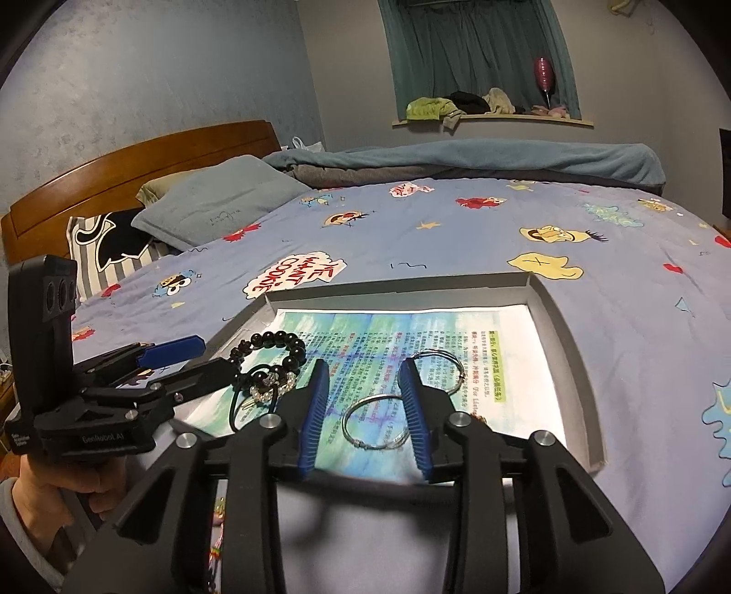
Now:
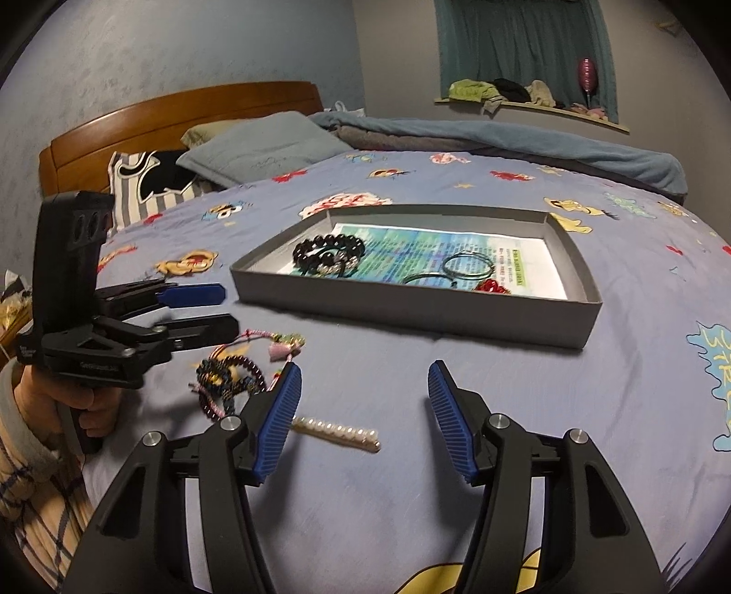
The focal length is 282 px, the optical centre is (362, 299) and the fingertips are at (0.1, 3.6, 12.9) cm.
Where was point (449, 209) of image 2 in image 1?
[405, 284]
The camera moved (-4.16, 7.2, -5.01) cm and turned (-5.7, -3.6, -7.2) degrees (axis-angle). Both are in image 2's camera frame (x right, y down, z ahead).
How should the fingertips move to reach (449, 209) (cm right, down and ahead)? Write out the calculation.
Same point in image 1: (405, 284)
Lens distortion: too large to triangulate
Depth ≈ 30.7 cm
Right of the camera ≈ 10.2 cm
Down from the camera ≈ -10.6 cm
Offset = (right, down, depth) − fingertips = (10.2, -10.6, 30.7) − (0.1, 3.6, 12.9) = (10.1, -14.2, 17.8) cm
Between the fingers? no
